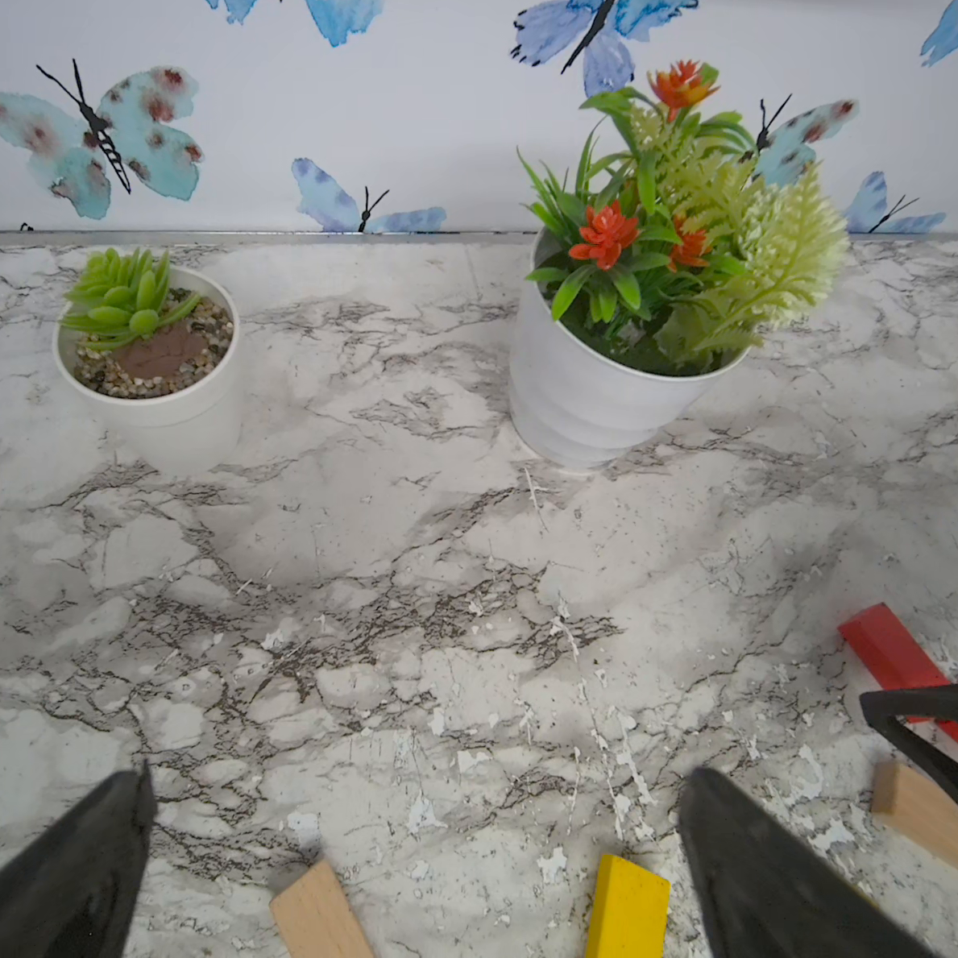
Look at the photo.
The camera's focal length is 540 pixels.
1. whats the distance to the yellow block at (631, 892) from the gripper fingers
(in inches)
Around 9.3 inches.
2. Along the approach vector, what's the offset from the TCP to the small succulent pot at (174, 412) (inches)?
Around 8.1 inches.
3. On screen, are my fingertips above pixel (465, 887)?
Yes.
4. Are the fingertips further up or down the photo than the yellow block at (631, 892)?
Up.
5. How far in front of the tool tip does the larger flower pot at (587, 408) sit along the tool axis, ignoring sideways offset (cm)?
Around 23.1 centimeters.
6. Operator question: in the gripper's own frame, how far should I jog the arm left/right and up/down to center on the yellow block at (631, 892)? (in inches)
Right by 4.2 inches / down by 7.5 inches.
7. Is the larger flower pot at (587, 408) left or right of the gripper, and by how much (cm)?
Right by 10.4 centimeters.
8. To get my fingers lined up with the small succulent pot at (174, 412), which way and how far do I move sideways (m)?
Left by 0.120 meters.
